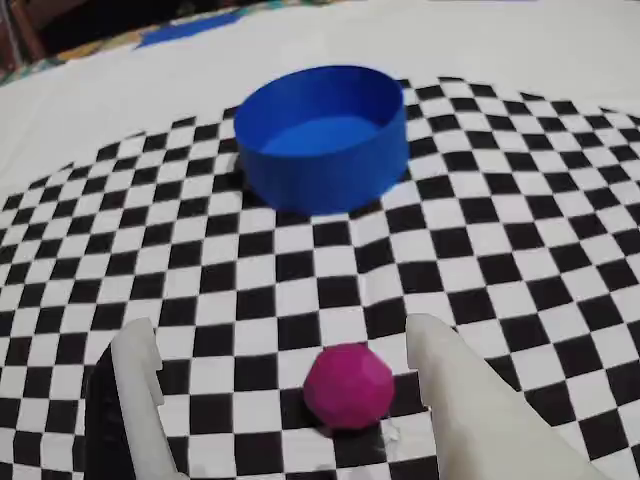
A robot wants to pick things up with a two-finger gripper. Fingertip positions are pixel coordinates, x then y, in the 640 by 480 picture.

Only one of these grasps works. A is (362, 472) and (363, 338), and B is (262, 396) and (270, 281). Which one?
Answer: A

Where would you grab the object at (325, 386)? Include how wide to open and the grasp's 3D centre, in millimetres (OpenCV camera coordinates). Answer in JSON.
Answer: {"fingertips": [[280, 413], [420, 388]], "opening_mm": 56, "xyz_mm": [-4, 65, 207]}

